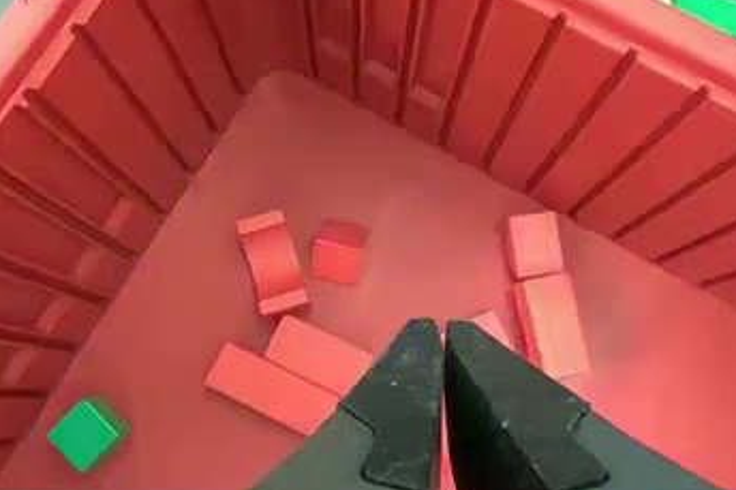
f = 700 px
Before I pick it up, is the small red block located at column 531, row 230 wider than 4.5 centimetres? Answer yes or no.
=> no
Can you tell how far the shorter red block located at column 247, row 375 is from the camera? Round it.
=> 42 centimetres
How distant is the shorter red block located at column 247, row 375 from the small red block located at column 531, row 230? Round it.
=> 20 centimetres
